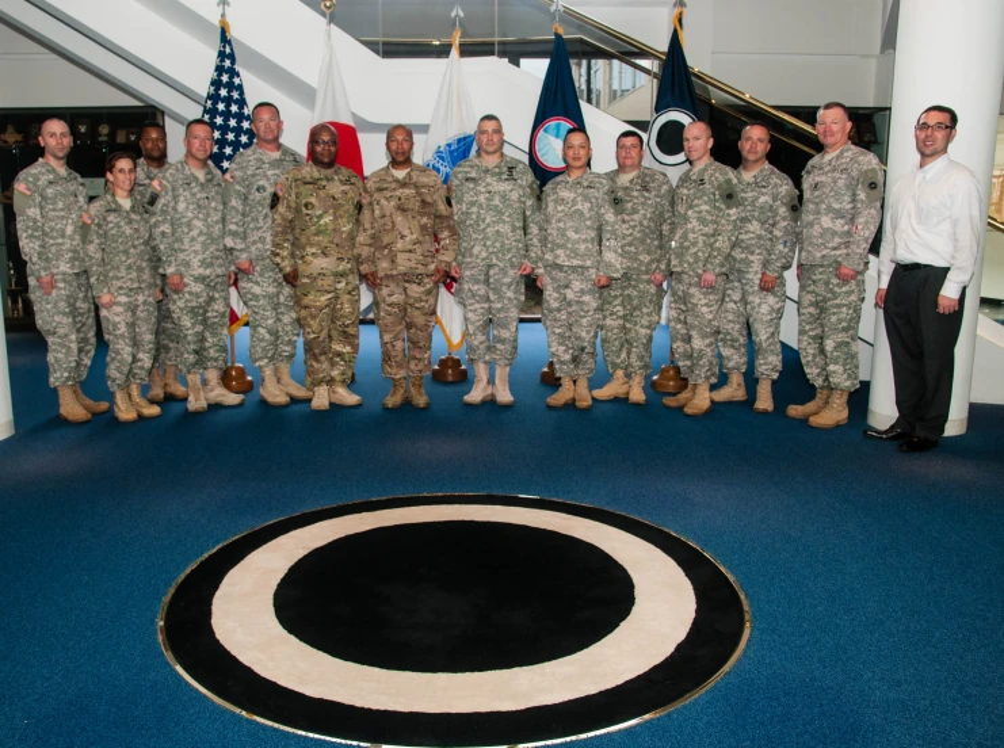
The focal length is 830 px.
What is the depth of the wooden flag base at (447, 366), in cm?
596.9
